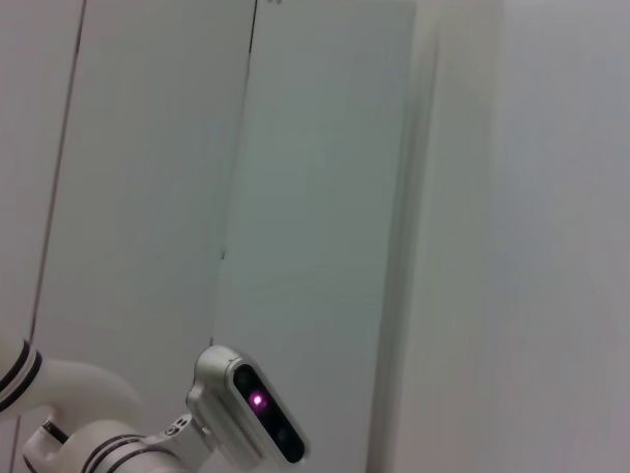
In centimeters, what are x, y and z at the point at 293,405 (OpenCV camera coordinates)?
(-4.9, 39.3, 146.7)

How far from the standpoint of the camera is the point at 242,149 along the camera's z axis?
1.49 m

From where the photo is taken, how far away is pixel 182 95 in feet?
4.93

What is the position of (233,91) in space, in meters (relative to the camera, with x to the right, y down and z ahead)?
(-0.195, -0.347, 1.510)

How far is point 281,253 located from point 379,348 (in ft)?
1.06

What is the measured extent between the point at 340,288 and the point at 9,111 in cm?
86.1

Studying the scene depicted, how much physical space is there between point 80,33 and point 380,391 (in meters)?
1.09

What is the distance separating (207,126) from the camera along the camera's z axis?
1504mm

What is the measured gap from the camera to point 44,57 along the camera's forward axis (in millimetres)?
1470

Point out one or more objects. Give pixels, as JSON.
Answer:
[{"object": "purple light", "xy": [254, 407]}]

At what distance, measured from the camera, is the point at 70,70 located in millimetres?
1479

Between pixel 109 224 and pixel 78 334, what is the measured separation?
0.26m

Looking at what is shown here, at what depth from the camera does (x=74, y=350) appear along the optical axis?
1.46 m

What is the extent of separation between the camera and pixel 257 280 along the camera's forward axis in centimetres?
147.6

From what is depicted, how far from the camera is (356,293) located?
1475 mm
